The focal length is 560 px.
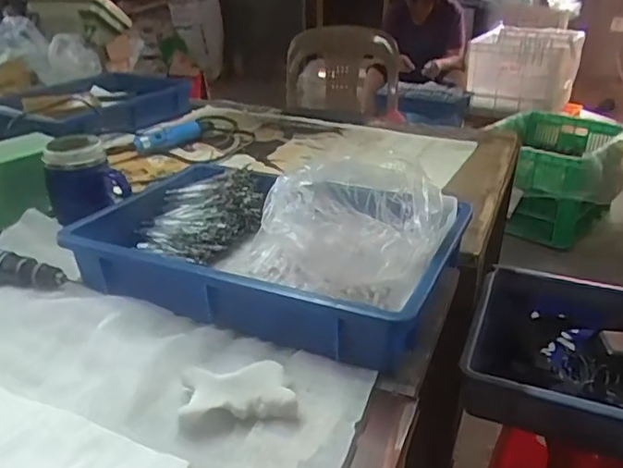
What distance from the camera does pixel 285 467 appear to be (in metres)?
0.436

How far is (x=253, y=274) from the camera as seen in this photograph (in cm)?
61.5

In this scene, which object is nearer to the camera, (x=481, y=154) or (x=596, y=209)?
(x=481, y=154)

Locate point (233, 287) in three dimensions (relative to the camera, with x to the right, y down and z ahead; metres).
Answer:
(-0.077, 0.053, 0.555)

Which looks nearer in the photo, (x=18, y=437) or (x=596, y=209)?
(x=18, y=437)

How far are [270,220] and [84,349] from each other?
0.224m

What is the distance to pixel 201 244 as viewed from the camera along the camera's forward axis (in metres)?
0.706

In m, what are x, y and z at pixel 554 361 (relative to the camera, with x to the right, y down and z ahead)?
(0.351, 0.184, 0.812)

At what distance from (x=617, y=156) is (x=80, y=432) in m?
2.213

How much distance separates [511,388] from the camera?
655 millimetres

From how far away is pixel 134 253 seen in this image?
0.593m

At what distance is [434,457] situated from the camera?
97.7cm

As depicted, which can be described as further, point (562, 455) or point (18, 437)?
point (562, 455)

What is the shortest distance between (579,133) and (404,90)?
2.525 ft

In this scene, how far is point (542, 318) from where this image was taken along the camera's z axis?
844 mm

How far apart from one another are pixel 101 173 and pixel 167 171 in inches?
9.02

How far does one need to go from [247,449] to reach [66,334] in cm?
25.0

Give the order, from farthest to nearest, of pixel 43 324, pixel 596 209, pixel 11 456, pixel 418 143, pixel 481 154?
pixel 596 209
pixel 418 143
pixel 481 154
pixel 43 324
pixel 11 456

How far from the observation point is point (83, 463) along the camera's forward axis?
1.447 feet

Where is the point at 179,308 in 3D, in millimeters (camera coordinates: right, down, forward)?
(-146, 82, 621)

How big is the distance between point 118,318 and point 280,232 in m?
0.197

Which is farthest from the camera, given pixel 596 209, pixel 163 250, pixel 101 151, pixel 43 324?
pixel 596 209

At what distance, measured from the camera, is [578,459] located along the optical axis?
0.733 m
